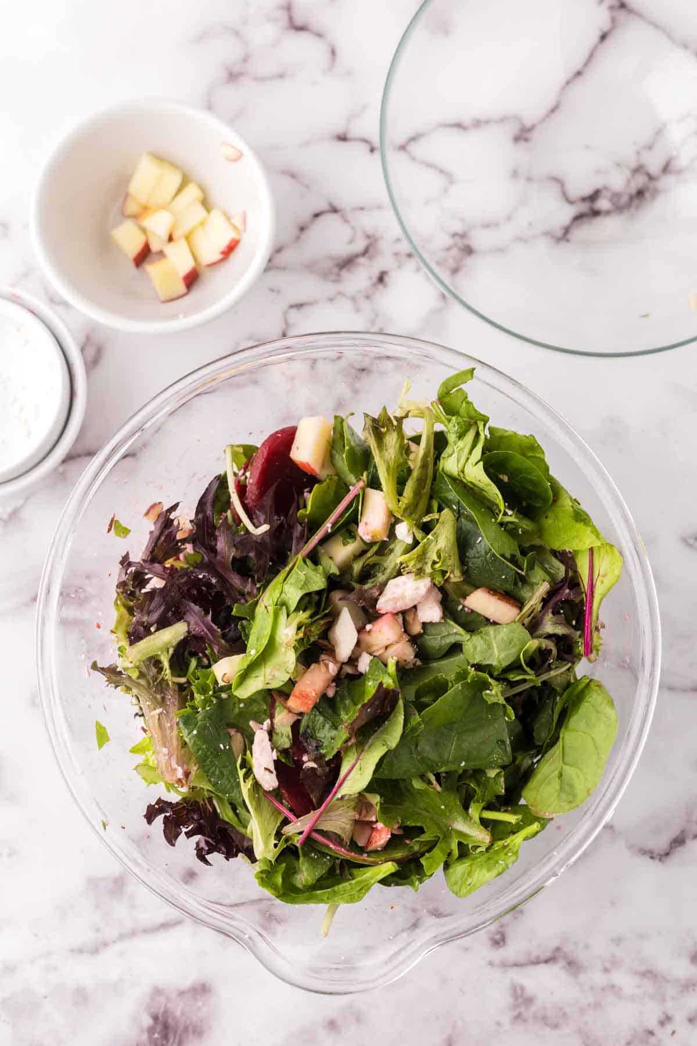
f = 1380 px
<question>How far away from the viewer does the clear glass salad bowl at <183, 475> sit?
A. 555 mm
B. 254 mm</question>
<answer>A</answer>
<question>Could you tell me how far apart the clear glass salad bowl at <183, 475> and the diced beet chunk at <275, 469> really are?
A. 132 mm
B. 62 mm
C. 29 mm</question>
<answer>B</answer>
<question>What depth would a depth sensor at the camera report for the diced beet chunk at <275, 469>?
A. 254 mm
B. 2031 mm
C. 507 mm
D. 1015 mm</question>
<answer>C</answer>
<question>Depth to the small white ceramic bowl at <99, 208>, please.
A. 592 mm
B. 1211 mm</question>
<answer>A</answer>
